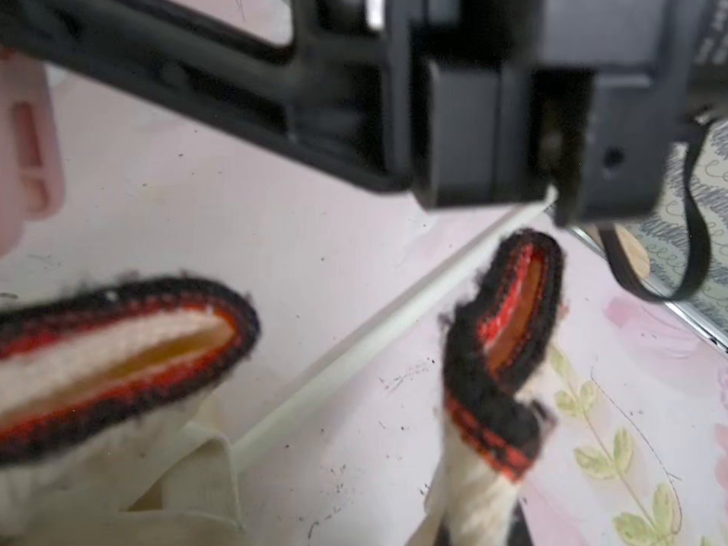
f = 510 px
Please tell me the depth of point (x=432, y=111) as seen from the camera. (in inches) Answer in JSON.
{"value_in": 2.5}

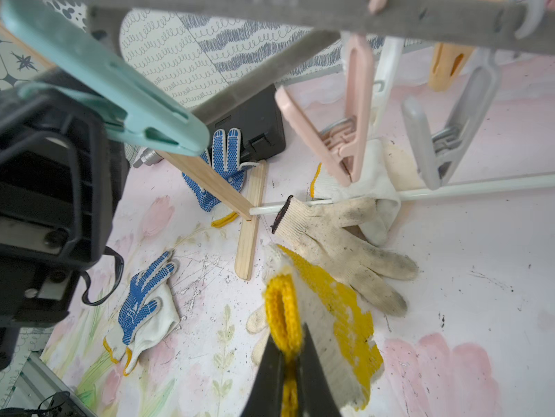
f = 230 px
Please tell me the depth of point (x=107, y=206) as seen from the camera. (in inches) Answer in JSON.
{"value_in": 4.2}

